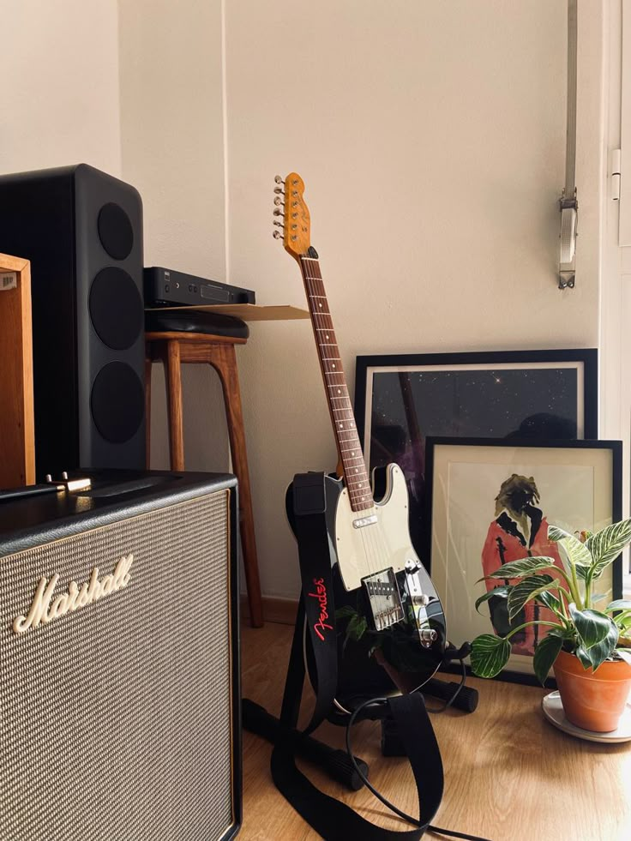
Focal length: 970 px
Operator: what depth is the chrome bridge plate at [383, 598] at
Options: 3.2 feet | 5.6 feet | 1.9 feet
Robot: 5.6 feet
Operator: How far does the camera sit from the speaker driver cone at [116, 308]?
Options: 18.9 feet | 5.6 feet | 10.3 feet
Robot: 5.6 feet
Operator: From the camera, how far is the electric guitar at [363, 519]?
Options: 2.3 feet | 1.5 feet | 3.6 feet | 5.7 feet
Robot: 5.7 feet
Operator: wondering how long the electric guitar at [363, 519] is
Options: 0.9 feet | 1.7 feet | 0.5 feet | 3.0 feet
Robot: 3.0 feet
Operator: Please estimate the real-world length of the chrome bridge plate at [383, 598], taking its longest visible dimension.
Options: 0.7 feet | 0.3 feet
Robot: 0.3 feet
